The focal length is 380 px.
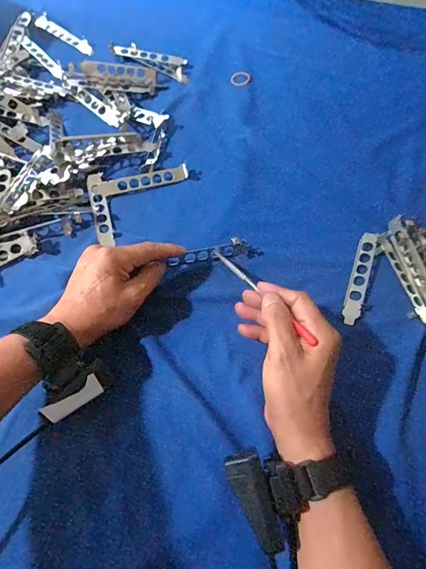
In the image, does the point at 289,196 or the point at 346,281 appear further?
the point at 289,196

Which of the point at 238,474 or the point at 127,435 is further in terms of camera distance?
the point at 127,435

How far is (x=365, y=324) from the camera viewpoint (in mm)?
418

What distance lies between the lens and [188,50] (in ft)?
2.12

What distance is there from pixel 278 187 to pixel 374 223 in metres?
0.13

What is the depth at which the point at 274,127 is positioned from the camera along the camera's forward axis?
0.56 metres

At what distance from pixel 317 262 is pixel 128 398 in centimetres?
26.3

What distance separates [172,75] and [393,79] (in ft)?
1.18

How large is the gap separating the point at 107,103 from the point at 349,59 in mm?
409

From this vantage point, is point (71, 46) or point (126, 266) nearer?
point (126, 266)

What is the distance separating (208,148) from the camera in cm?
53.6

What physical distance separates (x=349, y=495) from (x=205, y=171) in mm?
406

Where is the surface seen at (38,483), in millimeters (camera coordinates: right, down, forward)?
(-156, 178, 338)

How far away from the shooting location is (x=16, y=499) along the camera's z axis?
13.04 inches

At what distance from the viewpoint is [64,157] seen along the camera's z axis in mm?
488

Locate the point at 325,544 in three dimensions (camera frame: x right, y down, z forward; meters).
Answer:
(0.082, 0.189, 0.276)

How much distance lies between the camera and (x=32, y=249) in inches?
17.36

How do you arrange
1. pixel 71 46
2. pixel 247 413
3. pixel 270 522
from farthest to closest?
pixel 71 46, pixel 247 413, pixel 270 522

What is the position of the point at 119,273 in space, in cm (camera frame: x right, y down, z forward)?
(-9.1, -1.1, 36.6)

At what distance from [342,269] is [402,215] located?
0.11 meters

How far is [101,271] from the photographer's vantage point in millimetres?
357

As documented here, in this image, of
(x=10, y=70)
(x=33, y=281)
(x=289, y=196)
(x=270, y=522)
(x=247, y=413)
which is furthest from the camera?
(x=10, y=70)

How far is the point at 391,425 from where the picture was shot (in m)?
0.36
